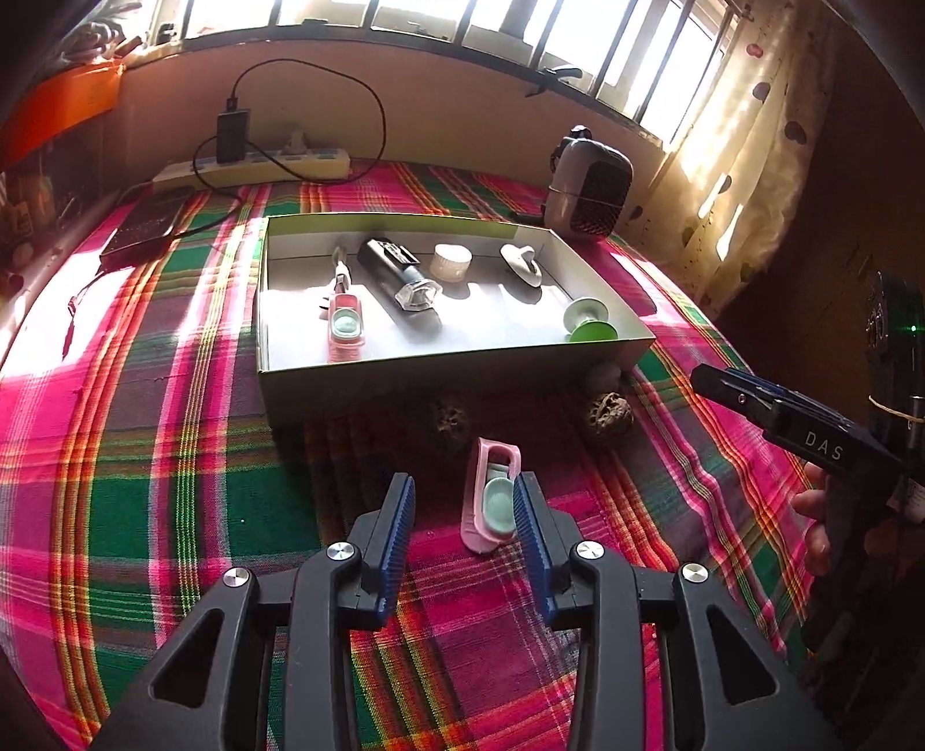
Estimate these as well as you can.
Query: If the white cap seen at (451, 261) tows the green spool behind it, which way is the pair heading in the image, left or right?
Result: left
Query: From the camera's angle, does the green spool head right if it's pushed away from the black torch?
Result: yes
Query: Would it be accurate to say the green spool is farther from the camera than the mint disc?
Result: yes
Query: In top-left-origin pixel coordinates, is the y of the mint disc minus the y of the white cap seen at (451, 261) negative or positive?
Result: positive
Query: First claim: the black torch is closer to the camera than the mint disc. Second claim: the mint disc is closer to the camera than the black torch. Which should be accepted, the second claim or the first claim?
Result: the second claim
